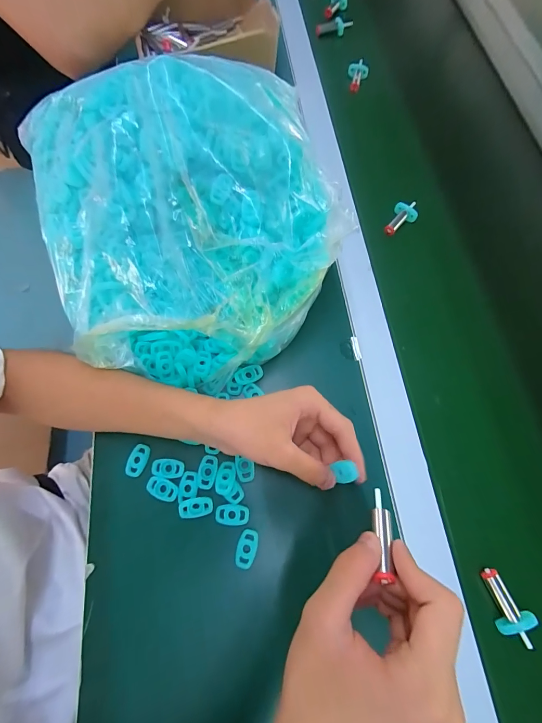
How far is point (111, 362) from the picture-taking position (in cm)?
32.0

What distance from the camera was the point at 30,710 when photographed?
293 mm

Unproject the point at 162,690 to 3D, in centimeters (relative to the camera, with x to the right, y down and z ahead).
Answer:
(-10.3, 31.2, 31.0)

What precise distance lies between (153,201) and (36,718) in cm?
49.9

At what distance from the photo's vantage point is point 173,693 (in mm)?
307

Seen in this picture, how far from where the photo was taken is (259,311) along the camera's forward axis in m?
0.313

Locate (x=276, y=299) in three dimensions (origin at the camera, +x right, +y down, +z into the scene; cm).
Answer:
(0.6, -6.0, 31.7)

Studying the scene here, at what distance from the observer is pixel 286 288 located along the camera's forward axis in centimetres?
31.8

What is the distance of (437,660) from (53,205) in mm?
468

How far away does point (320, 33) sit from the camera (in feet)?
1.987

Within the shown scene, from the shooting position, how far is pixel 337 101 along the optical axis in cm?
71.8

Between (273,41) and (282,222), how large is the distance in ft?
1.090

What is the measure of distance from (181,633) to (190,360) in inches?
11.33

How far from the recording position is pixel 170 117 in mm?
326

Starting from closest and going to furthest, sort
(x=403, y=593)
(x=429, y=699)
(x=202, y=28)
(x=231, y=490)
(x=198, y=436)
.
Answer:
(x=429, y=699) → (x=403, y=593) → (x=198, y=436) → (x=231, y=490) → (x=202, y=28)

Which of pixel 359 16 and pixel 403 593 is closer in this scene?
pixel 403 593

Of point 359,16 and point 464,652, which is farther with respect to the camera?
point 359,16

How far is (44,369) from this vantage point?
0.315 m

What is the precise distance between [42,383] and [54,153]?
25.0 centimetres

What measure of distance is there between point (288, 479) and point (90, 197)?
36.8 cm

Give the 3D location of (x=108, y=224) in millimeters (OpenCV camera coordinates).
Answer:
(-168, -141, 338)

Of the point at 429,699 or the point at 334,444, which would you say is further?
the point at 334,444

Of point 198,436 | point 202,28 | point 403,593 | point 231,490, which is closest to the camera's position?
point 403,593
